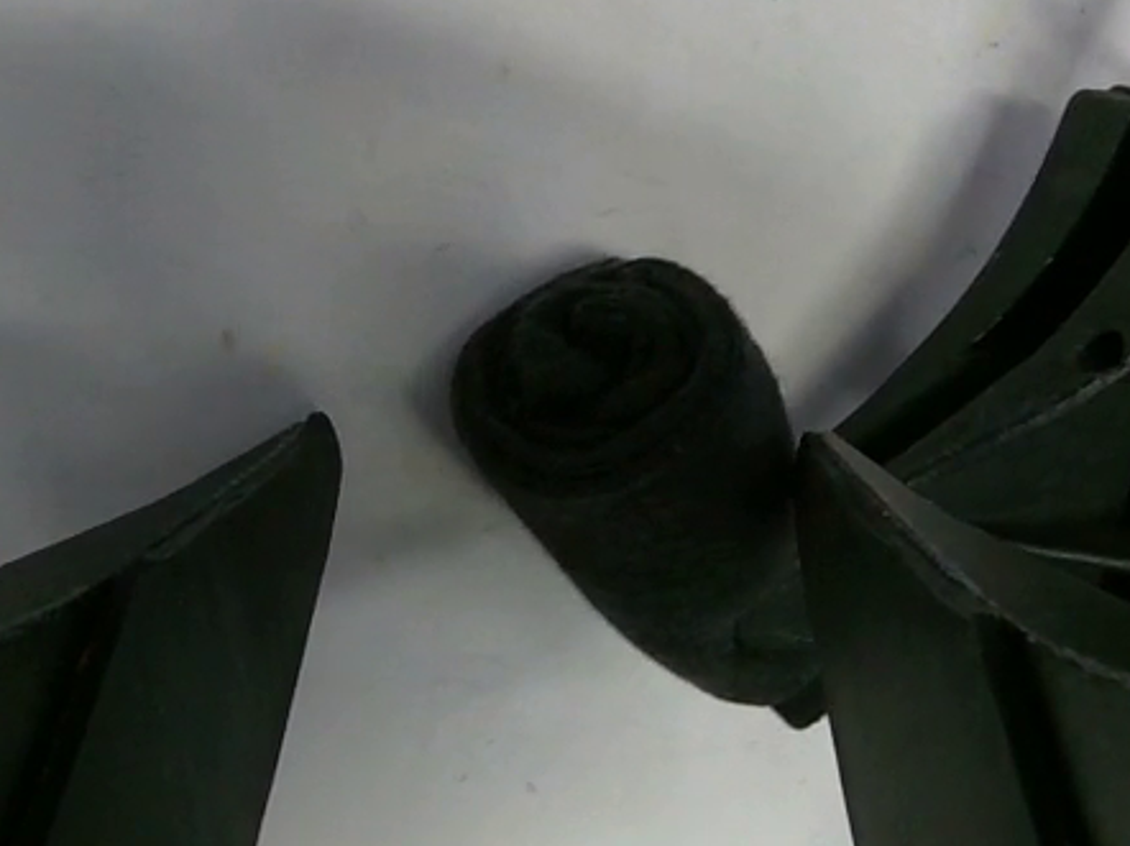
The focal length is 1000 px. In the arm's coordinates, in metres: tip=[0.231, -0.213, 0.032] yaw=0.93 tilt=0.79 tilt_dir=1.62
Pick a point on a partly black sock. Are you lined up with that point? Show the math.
Partly black sock: pixel (619, 412)
Spot straight below the gripper: (542, 436)
Offset right in the picture ≈ 0.011 m
Offset up in the picture ≈ 0.002 m
Picture right, in the arm's axes = (cos(yaw), sin(yaw)) = (cos(0.93), sin(0.93)) = (0.598, 0.802)
Picture up, in the arm's axes = (-sin(yaw), cos(yaw)) = (-0.802, 0.598)
Move = offset right × picture right + offset up × picture up = 0.011 × (0.598, 0.802) + 0.002 × (-0.802, 0.598) = (0.005, 0.010) m
Target = tip + move = (0.231, -0.213) + (0.005, 0.010) = (0.236, -0.203) m
Length of the move = √(0.005² + 0.010²) = 0.011 m
Lined up (within 0.02 m)? 0.011 < 0.02, so yes
